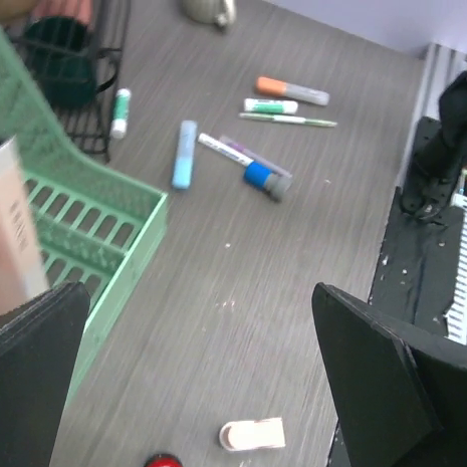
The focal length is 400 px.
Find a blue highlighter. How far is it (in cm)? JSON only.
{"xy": [182, 175], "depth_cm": 52.8}
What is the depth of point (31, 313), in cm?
10.6
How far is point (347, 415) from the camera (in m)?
0.113
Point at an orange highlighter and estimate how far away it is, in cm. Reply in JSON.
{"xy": [267, 85], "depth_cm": 62.2}
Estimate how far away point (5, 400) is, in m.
0.089
